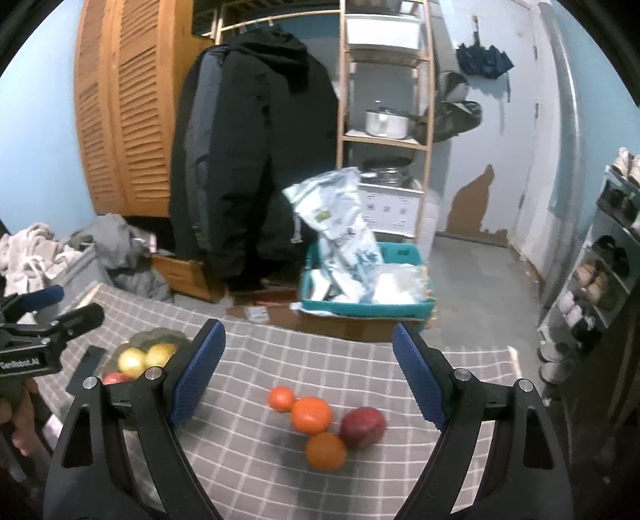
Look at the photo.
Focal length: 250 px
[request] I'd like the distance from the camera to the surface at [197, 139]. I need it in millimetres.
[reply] 571 mm
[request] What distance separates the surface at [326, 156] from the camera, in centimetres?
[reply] 74.0 cm
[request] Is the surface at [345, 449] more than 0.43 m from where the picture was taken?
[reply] No
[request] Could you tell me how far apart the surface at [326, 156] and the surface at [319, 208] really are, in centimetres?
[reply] 25.4 cm
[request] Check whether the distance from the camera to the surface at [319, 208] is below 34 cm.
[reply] No
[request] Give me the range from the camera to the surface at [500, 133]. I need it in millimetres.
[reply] 1073 mm
